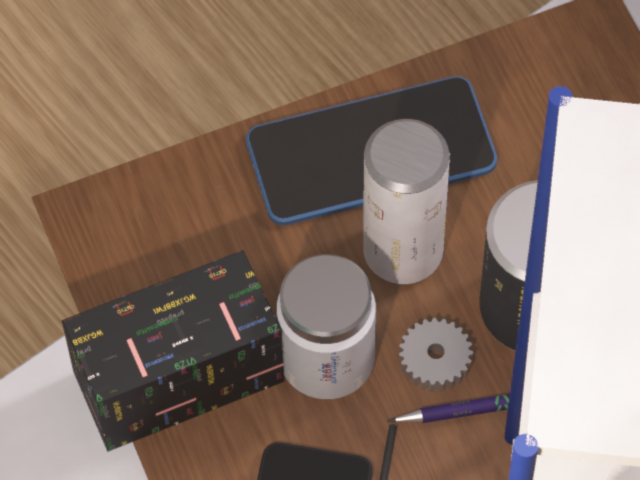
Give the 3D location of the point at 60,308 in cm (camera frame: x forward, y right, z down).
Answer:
(261.4, -26.2, 6.9)

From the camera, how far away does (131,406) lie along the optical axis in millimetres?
1615

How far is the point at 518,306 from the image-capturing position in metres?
1.628

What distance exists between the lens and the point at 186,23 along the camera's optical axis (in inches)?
109.01

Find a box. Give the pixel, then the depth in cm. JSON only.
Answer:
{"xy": [175, 350], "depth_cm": 160.5}

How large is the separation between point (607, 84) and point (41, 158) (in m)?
1.034

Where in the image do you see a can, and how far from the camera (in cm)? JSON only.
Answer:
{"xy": [405, 200], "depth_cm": 160.5}

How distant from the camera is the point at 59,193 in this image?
174.7cm

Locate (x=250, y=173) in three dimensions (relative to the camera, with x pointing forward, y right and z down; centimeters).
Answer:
(175.3, -4.7, -4.5)

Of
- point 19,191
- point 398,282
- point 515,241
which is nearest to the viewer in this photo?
point 515,241

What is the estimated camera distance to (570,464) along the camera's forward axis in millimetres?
1417

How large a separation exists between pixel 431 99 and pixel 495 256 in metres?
0.200

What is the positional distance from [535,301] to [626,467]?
0.111 metres

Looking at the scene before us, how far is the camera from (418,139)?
1609 millimetres

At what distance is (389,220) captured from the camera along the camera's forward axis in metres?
1.633

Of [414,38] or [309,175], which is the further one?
[414,38]

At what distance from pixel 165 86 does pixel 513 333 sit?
1129 millimetres

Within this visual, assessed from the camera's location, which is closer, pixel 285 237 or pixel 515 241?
pixel 515 241

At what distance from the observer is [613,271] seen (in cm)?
123.8
